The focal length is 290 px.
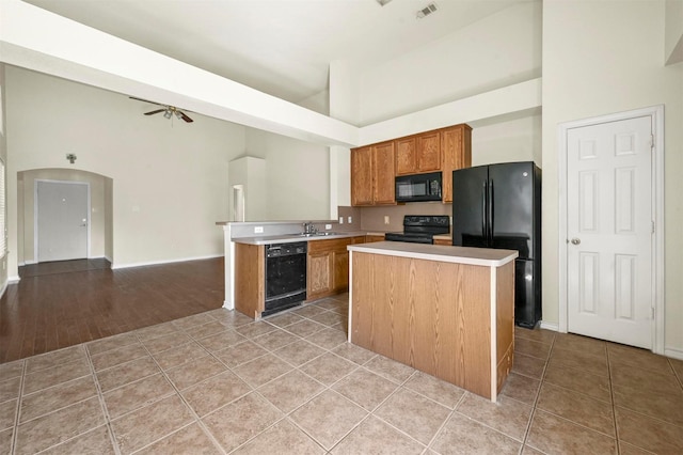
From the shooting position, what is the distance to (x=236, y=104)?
3.42 meters

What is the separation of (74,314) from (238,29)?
4.24 metres

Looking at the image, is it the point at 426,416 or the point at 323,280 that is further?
the point at 323,280

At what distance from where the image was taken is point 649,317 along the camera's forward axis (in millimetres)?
2553

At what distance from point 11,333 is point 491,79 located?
6.31m

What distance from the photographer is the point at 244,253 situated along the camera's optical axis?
3.52 m

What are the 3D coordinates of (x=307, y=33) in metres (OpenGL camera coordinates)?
(-0.48, 2.78, -4.11)

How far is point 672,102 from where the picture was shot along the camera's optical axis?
245 cm

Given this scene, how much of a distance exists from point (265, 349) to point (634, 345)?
11.1 feet

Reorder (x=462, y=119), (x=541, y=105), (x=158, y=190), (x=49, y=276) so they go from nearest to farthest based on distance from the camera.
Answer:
(x=541, y=105)
(x=462, y=119)
(x=49, y=276)
(x=158, y=190)

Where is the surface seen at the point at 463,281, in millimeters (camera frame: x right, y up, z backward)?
(833, -367, -1957)

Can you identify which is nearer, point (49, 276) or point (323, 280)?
point (323, 280)

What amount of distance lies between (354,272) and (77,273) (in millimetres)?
6430

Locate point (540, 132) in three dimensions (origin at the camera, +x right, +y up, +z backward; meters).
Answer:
(2.48, 1.18, -3.58)

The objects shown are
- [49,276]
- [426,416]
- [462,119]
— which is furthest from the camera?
[49,276]

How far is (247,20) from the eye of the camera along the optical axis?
3.78 metres

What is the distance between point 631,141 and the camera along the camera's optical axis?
2623mm

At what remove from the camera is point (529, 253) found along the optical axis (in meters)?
3.01

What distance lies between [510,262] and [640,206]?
5.10 feet

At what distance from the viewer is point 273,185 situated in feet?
25.3

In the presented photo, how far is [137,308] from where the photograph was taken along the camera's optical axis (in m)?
3.77

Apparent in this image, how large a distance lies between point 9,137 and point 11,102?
25.9 inches

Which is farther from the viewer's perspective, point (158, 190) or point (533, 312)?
point (158, 190)
